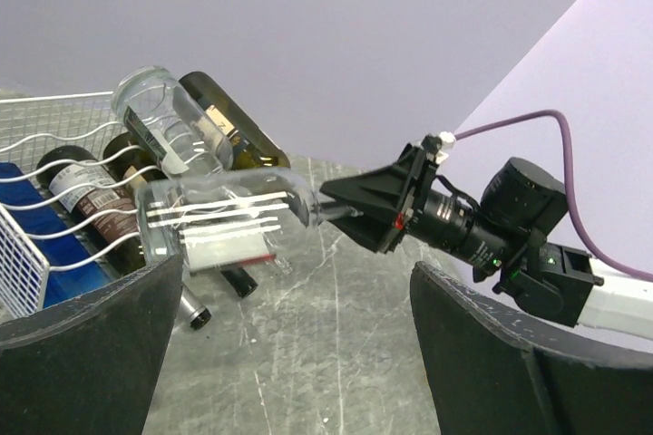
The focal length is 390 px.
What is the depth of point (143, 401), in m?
0.115
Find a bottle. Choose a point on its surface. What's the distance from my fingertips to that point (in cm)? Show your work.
Where the fingertips would meet: at (295, 266), depth ≈ 14.9 cm
Bottle: at (175, 131), depth ≈ 49.2 cm
Forward = object depth − fingertip depth = 49.2 − 14.9 = 34.3 cm
Right of the fingertips ≈ -16.6 cm
Down from the fingertips ≈ -12.9 cm
Straight-line distance = √(forward² + right² + down²) = √(34.3² + (-16.6)² + (-12.9)²) = 40.2 cm
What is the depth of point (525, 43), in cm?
88.4
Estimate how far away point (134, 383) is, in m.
0.108
